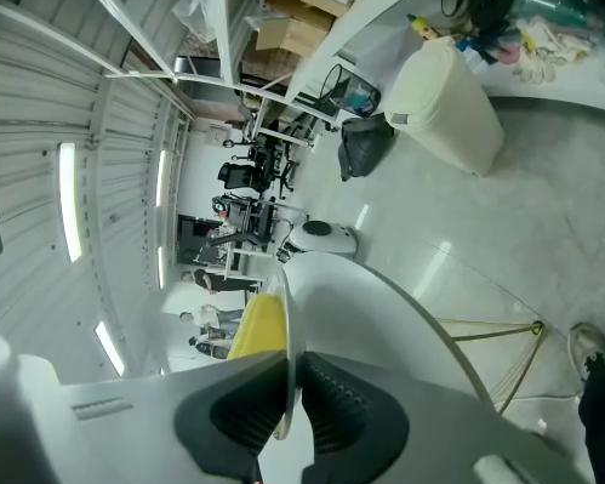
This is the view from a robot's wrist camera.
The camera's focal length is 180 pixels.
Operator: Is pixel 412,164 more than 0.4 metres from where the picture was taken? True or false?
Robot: true
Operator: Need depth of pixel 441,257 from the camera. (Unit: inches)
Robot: 26.3 inches
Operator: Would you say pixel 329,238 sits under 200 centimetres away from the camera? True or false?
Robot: true
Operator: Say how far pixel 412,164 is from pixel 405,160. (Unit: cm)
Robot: 6.2 centimetres
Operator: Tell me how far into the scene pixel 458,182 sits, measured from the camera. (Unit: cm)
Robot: 63.8 centimetres
